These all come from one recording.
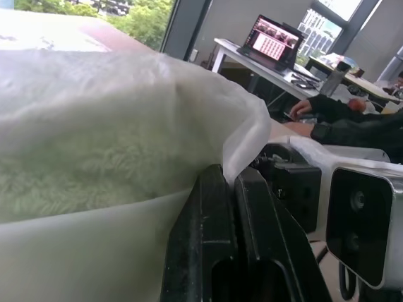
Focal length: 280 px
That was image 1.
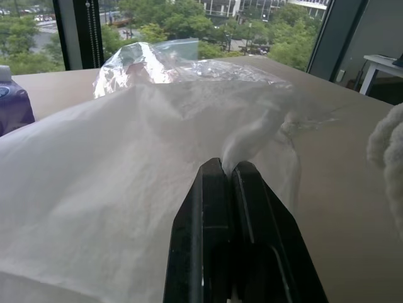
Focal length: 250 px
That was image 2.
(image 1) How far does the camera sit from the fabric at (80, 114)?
Roughly 0.076 m.
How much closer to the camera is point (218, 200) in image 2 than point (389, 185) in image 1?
0.027 m.
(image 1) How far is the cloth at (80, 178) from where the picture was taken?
Roughly 0.078 m.
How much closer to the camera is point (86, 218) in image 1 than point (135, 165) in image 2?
0.052 m.
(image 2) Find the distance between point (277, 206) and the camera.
Roughly 0.067 m.
